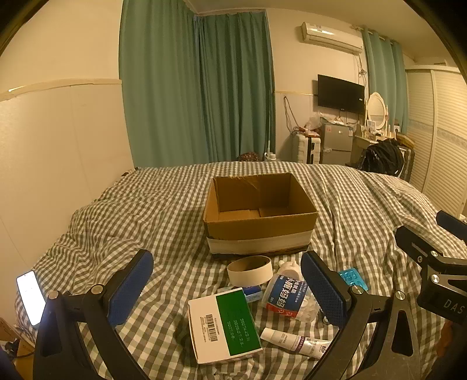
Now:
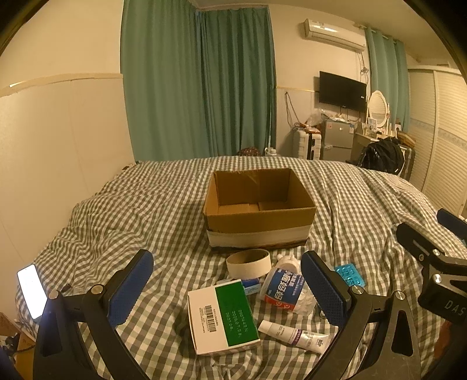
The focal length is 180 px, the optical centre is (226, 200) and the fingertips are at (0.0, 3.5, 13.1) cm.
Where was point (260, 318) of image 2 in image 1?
[262, 326]
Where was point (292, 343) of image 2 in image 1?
[295, 350]
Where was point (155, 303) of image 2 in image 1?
[155, 312]
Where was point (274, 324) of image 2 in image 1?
[276, 332]
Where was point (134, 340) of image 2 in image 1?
[134, 349]
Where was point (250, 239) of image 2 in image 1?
[251, 246]
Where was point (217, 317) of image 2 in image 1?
[218, 326]
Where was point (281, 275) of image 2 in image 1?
[283, 282]
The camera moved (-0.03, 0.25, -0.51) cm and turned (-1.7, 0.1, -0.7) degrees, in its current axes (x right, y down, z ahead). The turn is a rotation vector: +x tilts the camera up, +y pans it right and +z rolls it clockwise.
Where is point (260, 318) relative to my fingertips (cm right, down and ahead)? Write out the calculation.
In image 1: (262, 326)
Lens distortion: too large to triangulate
Estimated depth ≈ 23.1 cm
Right of the camera ≈ 5.2 cm
Down from the camera ≈ 18.3 cm
From the fingertips = (right, down, depth) - fingertips = (5.2, 18.3, 23.1) - (0.0, 3.5, 13.1) = (5.2, 14.8, 10.0) cm
Would closing now pinch that exact spot? no
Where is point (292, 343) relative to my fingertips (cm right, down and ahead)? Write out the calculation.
In image 1: (295, 350)
Lens distortion: too large to triangulate
Estimated depth ≈ 18.2 cm
Right of the camera ≈ 9.4 cm
Down from the camera ≈ 20.2 cm
From the fingertips = (right, down, depth) - fingertips = (9.4, 20.2, 18.2) - (0.0, 3.5, 13.1) = (9.4, 16.7, 5.1) cm
Would closing now pinch that exact spot? no
